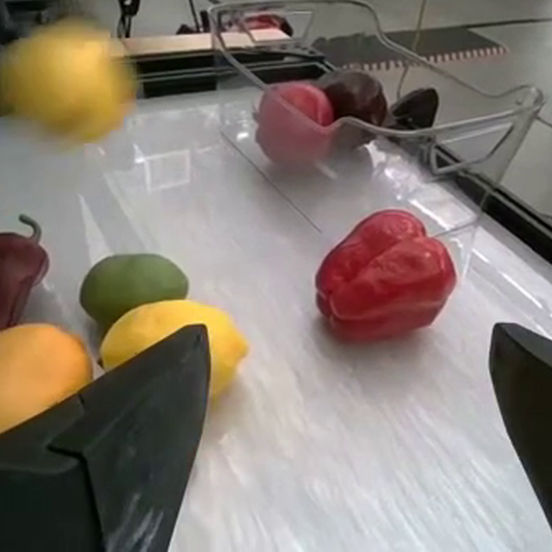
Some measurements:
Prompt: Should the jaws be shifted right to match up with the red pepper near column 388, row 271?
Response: yes

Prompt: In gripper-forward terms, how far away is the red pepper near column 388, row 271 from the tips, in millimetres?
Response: 179

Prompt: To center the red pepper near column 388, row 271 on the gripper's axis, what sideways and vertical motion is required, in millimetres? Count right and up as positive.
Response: 38, -54

